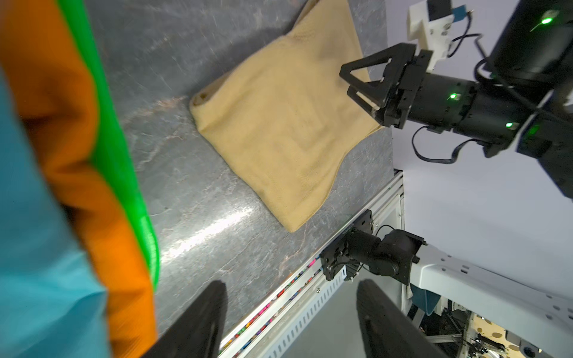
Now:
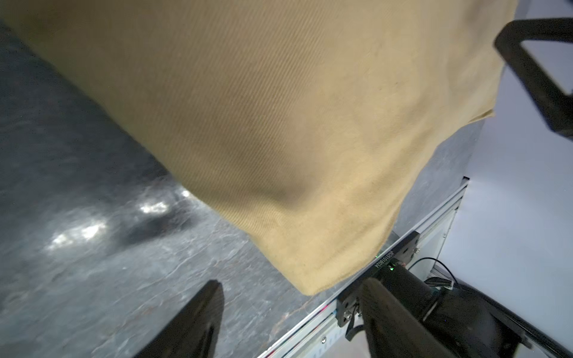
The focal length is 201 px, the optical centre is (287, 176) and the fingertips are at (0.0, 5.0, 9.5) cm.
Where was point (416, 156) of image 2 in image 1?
[331, 151]
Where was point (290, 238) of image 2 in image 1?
[276, 190]
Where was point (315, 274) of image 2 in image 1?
[293, 214]
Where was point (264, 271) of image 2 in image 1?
[269, 222]
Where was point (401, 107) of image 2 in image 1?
[315, 131]
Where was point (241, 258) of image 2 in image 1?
[257, 211]
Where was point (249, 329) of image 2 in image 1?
[266, 261]
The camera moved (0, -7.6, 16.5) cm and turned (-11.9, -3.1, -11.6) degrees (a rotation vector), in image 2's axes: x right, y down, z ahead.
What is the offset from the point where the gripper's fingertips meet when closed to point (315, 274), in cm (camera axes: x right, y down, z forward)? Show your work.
Match in image 1: (293, 214)
Lens distortion: small
With the camera's turn undone = (293, 214) rotated by (11.9, 3.1, 11.6) degrees = (300, 174)
Shift in y = 174 - 274 = -100 px
Pixels from centre = 174 - 176 = -2 px
Depth = (focal length · move down - pixels from centre · move ahead) / shift = (201 · (-7.6) - (-2) · 16.5) / (-100) = (-1527.6 - (-33)) / (-100) = -1494.6 / (-100) = 14.9 cm
Right of the camera ≈ 2.1 cm
Down from the camera ≈ 6.9 cm
From the fingertips = (right, down, depth) - fingertips = (2.1, 6.9, 14.9) - (0.0, 5.0, 9.5) = (2.1, 1.9, 5.4) cm
Is that point where the fingertips would close? no
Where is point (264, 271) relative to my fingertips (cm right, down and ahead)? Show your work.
Match in image 1: (269, 222)
Lens distortion: small
With the camera's turn undone = (269, 222) rotated by (11.9, 3.1, 11.6) degrees = (276, 176)
Shift in y = 176 - 271 = -95 px
Pixels from centre = 176 - 176 = 0 px
Depth = (focal length · move down - pixels from centre · move ahead) / shift = (201 · (-7.6) - 0 · 16.5) / (-95) = (-1527.6 - 0) / (-95) = -1527.6 / (-95) = 16.1 cm
Right of the camera ≈ -1.8 cm
Down from the camera ≈ 7.2 cm
From the fingertips = (right, down, depth) - fingertips = (-1.8, 7.2, 16.1) - (0.0, 5.0, 9.5) = (-1.8, 2.2, 6.6) cm
Is that point where the fingertips would close? no
